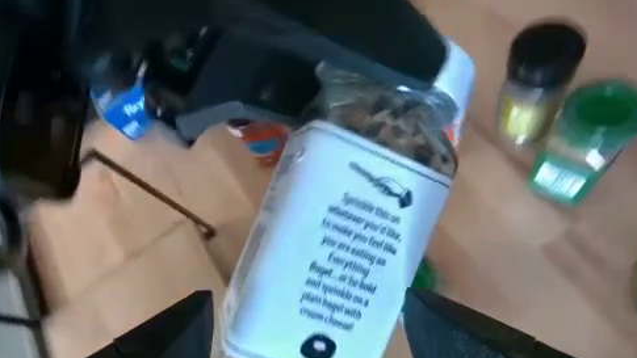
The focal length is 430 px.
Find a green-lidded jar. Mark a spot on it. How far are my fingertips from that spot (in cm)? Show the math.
Where the fingertips would meet: at (312, 307), depth ≈ 11.0 cm
Green-lidded jar: at (604, 116), depth ≈ 25.7 cm
Ahead = object depth − fingertip depth = 25.7 − 11.0 = 14.7 cm
Right of the fingertips ≈ 19.2 cm
Down from the fingertips ≈ -9.1 cm
Distance = √(ahead² + right² + down²) = √(14.7² + 19.2² + (-9.1)²) = 25.8 cm
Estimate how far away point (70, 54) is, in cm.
12.6
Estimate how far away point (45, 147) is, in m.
0.131
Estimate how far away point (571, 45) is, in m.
0.280
